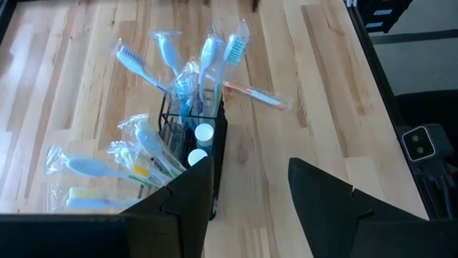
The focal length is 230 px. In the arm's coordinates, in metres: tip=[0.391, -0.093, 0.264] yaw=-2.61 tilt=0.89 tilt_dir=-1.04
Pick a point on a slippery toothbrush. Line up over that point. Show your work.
Slippery toothbrush: pixel (86, 197)
Spot straight below the gripper: (239, 235)
Offset right in the image ≈ -0.133 m
Offset up in the image ≈ 0.012 m
Image right, in the arm's axes = (cos(yaw), sin(yaw)) = (cos(-2.61), sin(-2.61)) = (-0.862, -0.507)
Image up, in the arm's axes = (-sin(yaw), cos(yaw)) = (0.507, -0.862)
Move = offset right * image right + offset up * image up = -0.133 * (-0.862, -0.507) + 0.012 * (0.507, -0.862) = (0.121, 0.057) m
Goal = tip + move = (0.391, -0.093) + (0.121, 0.057) = (0.512, -0.036) m
Distance to move = sqrt(0.121^2 + 0.057^2) = 0.134 m
Lined up before the move (within 0.02 m)? 0.134 >= 0.02, so no
